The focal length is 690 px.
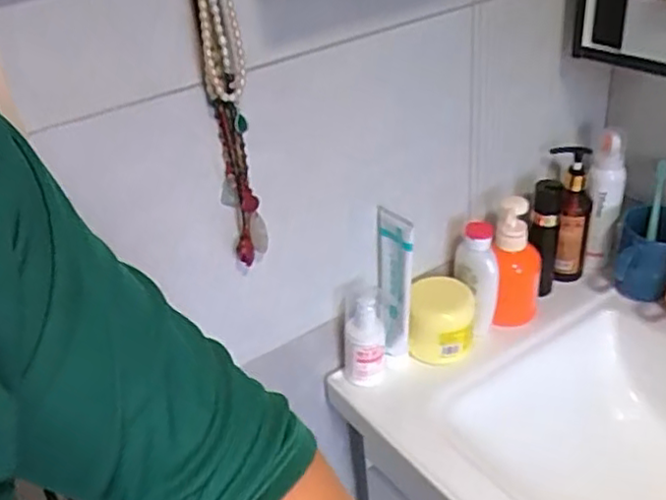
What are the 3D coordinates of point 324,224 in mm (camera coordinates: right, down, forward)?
(-9, -26, 722)

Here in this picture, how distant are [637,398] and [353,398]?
1.099ft

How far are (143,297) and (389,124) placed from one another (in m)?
0.438

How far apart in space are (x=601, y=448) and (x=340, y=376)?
313 mm

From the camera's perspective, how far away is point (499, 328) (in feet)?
2.897

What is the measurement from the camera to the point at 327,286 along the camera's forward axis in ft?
2.471

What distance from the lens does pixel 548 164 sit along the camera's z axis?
3.035 feet

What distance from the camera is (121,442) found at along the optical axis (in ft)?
0.865

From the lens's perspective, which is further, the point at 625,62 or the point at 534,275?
the point at 534,275

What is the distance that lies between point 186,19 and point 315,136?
174 millimetres

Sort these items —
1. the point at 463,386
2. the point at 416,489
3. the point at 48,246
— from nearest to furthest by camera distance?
the point at 48,246, the point at 416,489, the point at 463,386

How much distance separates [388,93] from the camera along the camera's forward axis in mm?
654

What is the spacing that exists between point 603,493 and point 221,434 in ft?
2.078

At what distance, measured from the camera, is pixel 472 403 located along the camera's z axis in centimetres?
81.6

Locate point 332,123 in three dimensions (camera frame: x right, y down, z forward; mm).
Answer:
(-1, -122, 664)

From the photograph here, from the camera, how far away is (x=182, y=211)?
2.172ft

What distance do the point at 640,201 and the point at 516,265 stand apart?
18.9cm

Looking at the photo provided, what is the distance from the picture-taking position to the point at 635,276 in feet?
2.880

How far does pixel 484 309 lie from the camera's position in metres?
0.853

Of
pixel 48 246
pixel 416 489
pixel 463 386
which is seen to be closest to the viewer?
pixel 48 246

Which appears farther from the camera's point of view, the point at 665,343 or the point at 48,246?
the point at 665,343

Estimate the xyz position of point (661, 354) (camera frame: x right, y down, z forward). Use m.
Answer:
(0.387, 0.123, 0.813)

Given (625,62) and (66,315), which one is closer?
(66,315)
